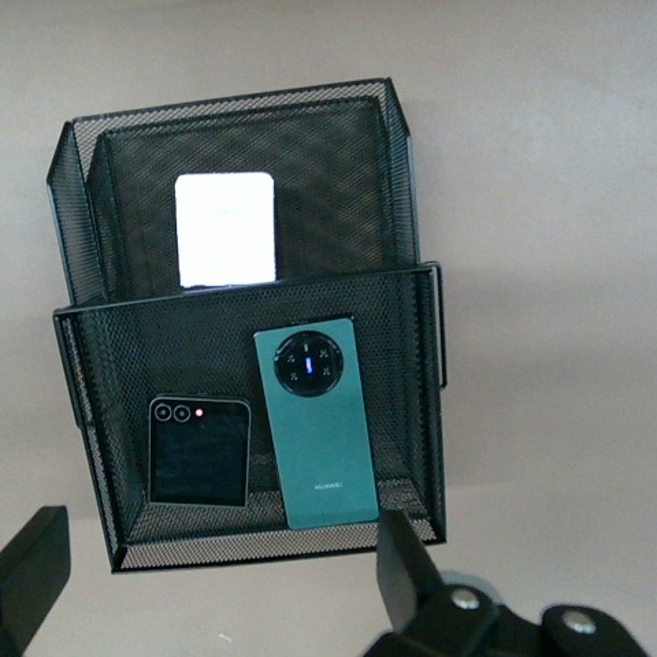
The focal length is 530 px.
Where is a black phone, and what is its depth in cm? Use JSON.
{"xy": [200, 434], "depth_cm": 39.1}
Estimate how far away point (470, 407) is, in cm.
51.1
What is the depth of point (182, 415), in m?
0.387
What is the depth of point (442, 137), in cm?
46.1
